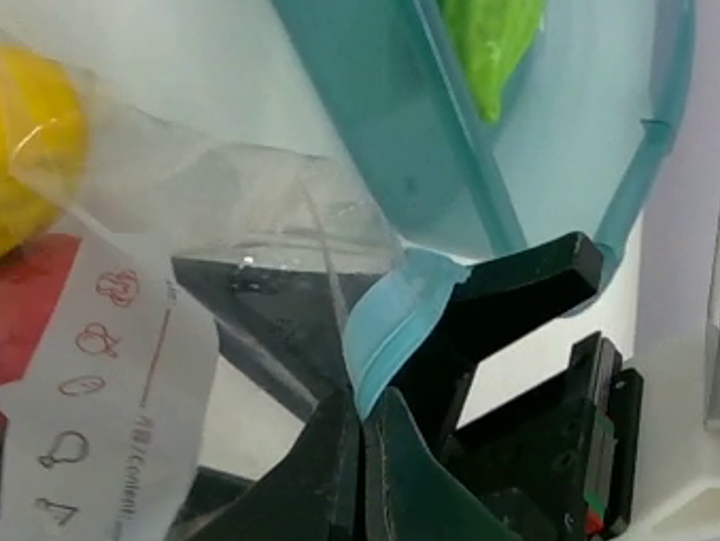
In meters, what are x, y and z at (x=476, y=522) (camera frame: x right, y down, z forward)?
(0.012, 0.026, 0.085)

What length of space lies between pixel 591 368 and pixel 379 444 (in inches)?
3.73

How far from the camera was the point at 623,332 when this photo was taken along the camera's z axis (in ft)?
2.124

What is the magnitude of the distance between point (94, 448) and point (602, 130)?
14.34 inches

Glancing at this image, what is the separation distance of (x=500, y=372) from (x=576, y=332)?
11.3 centimetres

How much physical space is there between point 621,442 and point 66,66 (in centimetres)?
19.0

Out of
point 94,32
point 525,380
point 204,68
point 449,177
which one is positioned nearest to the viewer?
point 94,32

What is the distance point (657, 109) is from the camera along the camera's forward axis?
454 mm

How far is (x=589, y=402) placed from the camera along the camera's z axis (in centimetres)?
17.6

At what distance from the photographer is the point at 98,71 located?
0.262 m

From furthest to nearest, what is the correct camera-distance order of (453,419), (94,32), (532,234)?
(532,234)
(94,32)
(453,419)

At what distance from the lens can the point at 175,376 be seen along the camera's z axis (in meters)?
0.173

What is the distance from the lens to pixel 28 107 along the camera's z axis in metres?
0.182

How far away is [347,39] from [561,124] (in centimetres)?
20.4

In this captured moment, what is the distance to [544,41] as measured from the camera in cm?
49.2

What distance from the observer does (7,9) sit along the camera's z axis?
0.237 m

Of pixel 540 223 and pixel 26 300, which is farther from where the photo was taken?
pixel 540 223

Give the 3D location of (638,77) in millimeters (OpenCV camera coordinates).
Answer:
(154, -107, 463)

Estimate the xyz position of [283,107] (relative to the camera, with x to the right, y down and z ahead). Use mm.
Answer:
(-30, -64, 329)

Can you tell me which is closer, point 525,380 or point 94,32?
point 94,32

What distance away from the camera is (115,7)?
0.265 meters

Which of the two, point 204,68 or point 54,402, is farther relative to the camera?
point 204,68

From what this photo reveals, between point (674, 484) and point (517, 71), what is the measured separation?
14.02 inches
